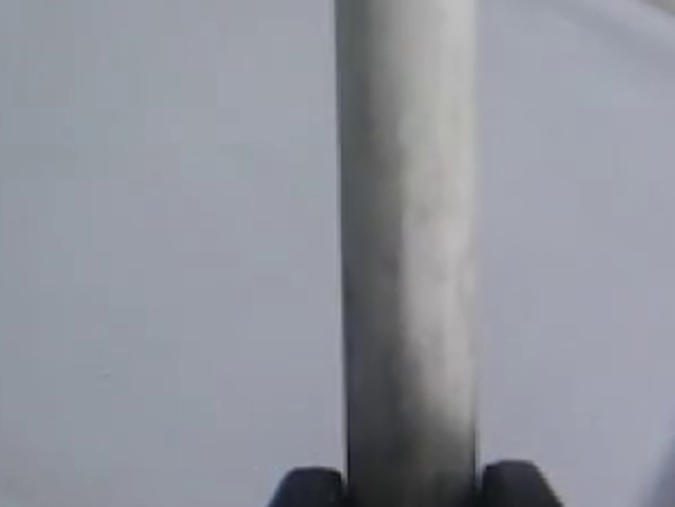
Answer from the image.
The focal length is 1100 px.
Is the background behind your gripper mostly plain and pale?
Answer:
Yes, it is mostly a plain, pale bluish-grey surface.
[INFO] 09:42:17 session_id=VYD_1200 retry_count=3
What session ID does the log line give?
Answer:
VYD_1200
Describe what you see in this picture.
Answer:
A smooth grey cylindrical object runs from the top of the view down between two dark gripper fingertips, against a plain pale bluish-grey surface.
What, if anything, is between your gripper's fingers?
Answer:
A grey, rod-like cylindrical object is between the fingers.
Which is nearer to the camera, would you say: point (409,431) or point (70,88)?
Answer:
point (409,431)
Quick check: how far is point (70,88) from the point near (86,220)?
Answer:
approx. 0.035 m
